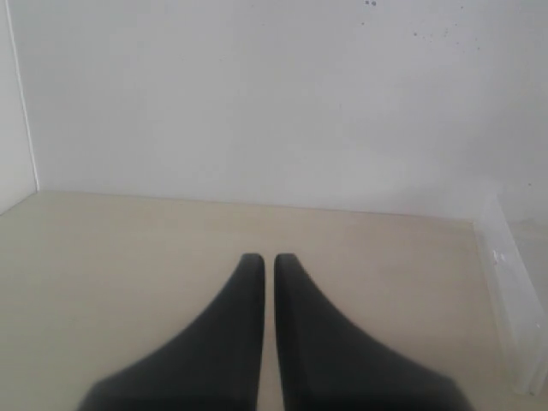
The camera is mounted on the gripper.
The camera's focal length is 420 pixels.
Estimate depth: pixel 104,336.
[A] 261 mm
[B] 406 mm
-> B
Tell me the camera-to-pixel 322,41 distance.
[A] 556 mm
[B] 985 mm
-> A
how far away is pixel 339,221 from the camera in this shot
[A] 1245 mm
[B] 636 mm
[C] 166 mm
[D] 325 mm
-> B
